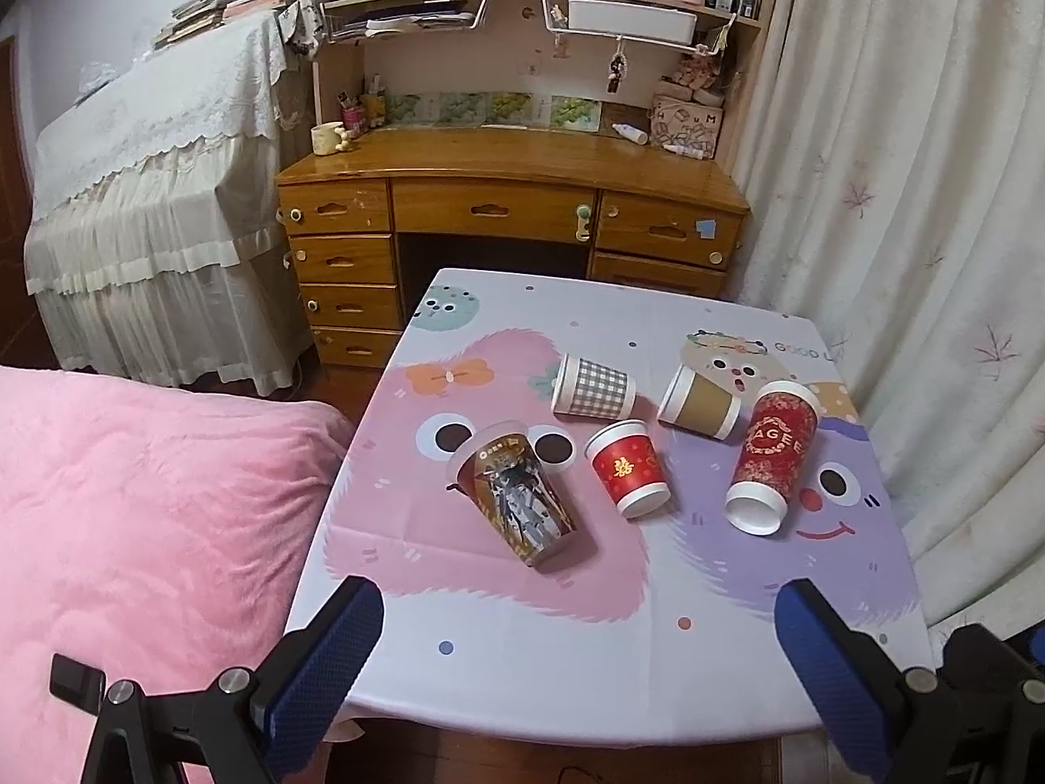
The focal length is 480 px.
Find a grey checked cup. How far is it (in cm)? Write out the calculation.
Pixel: (594, 386)
Edge pixels: (555, 383), (634, 399)
Apparent size = √((634 - 555)² + (399 - 383)²) = 81 px
Real size ≈ 10.5 cm
Depth = focal length · real size / apparent size = 480 · 10.5 / 81 = 62.2 cm
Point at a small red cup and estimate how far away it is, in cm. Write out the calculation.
Pixel: (627, 468)
Edge pixels: (608, 426), (651, 513)
Apparent size = √((651 - 608)² + (513 - 426)²) = 97 px
Real size ≈ 11.0 cm
Depth = focal length · real size / apparent size = 480 · 11.0 / 97 = 54.4 cm
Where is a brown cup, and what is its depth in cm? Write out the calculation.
Pixel: (700, 404)
Edge pixels: (689, 431), (714, 381)
Apparent size = √((714 - 689)² + (431 - 381)²) = 56 px
Real size ≈ 7.6 cm
Depth = focal length · real size / apparent size = 480 · 7.6 / 56 = 65.1 cm
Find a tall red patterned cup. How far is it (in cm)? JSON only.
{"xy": [771, 457], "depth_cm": 52.8}
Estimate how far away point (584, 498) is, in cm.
56.2
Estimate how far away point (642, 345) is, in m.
0.78
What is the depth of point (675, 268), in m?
1.40
